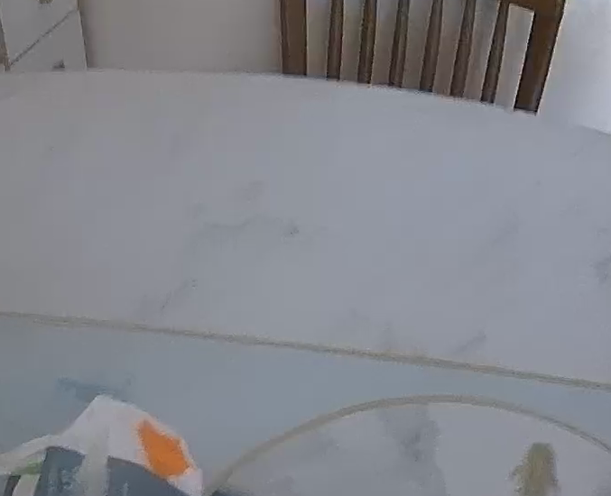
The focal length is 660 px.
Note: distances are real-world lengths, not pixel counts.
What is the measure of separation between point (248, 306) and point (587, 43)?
1.028 meters

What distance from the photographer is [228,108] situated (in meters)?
0.505

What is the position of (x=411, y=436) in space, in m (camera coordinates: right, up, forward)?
(0.046, -0.078, 0.276)

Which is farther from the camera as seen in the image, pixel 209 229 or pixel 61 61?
pixel 61 61

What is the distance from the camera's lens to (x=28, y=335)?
12.13 inches

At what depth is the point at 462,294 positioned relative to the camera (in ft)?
1.154

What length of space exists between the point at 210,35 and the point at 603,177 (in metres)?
0.875

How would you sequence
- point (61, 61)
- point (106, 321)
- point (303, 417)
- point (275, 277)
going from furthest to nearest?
point (61, 61)
point (275, 277)
point (106, 321)
point (303, 417)

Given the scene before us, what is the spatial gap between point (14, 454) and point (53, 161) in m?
0.261

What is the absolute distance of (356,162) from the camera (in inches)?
17.77

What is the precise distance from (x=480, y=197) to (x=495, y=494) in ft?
0.728

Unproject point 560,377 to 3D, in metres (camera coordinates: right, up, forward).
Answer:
(0.127, -0.058, 0.310)

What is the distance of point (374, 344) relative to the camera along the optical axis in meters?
0.318

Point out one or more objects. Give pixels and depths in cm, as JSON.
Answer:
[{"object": "wooden chair", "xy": [417, 13], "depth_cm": 109.0}]

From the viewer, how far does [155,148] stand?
1.492 feet

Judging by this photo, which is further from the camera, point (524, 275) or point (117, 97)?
point (117, 97)

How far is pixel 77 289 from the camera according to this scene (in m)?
0.338

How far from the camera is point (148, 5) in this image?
1.158 metres
